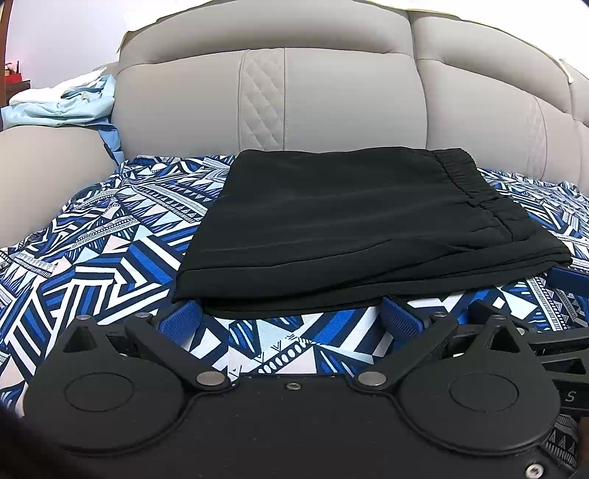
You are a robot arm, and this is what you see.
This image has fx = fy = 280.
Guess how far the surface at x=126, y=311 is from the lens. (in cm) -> approx. 15.1 cm
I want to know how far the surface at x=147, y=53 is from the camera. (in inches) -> approx. 18.2 in
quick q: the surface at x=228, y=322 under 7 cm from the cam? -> no
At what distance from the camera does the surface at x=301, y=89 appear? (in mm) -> approx. 457 mm
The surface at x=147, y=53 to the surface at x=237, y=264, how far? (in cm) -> approx. 60.4 cm
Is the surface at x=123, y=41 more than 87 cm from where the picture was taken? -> no
